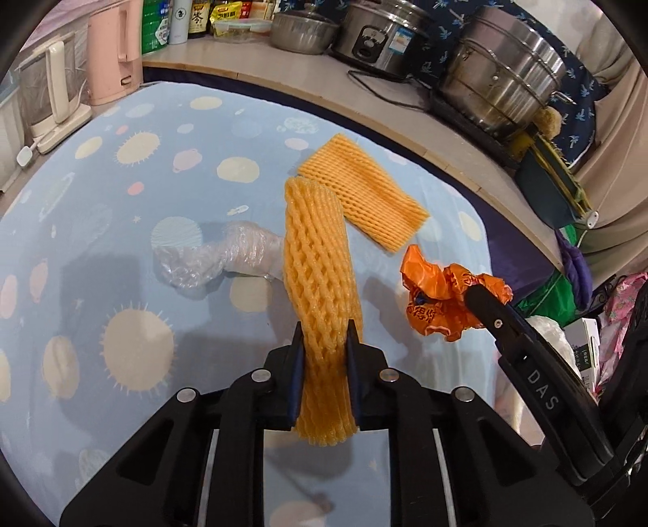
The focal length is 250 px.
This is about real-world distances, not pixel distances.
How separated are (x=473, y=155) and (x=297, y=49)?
1.686 ft

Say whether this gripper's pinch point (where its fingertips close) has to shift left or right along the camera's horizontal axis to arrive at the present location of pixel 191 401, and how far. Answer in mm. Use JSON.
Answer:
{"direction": "left", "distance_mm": 41}

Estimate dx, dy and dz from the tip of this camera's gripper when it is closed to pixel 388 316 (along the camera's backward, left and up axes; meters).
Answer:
(-0.081, -0.057, -0.012)

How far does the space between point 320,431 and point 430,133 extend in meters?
0.485

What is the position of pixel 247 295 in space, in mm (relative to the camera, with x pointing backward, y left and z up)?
(-183, 59, -25)

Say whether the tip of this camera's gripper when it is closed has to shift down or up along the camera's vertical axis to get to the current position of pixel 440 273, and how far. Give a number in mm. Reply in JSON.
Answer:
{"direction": "up", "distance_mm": 28}

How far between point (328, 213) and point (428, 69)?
93.5cm

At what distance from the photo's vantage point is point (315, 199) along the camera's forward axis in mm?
138

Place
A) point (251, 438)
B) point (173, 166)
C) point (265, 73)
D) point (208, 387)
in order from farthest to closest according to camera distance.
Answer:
point (265, 73) → point (173, 166) → point (208, 387) → point (251, 438)

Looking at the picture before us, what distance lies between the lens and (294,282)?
0.389 ft

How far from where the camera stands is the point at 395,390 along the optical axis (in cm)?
6.7

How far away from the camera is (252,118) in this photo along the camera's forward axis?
0.979 feet

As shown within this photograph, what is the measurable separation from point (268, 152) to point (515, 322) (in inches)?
11.35

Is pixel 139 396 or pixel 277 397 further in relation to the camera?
pixel 139 396

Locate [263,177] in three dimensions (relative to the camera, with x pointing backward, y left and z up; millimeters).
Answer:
(-247, 65, 90)

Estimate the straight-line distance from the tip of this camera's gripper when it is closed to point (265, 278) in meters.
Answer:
0.083

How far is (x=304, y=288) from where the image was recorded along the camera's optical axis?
11.4cm

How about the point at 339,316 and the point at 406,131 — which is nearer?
the point at 339,316

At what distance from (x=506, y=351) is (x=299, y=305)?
0.098 metres

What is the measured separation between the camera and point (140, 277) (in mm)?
158

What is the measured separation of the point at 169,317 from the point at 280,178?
0.579 feet

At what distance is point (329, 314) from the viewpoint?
11.0 centimetres

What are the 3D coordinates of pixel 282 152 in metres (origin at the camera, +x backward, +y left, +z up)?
(-0.275, 0.051, 0.132)

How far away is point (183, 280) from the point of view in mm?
159

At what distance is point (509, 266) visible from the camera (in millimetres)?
552

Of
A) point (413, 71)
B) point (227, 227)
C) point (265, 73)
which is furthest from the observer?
point (413, 71)

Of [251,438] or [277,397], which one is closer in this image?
[251,438]
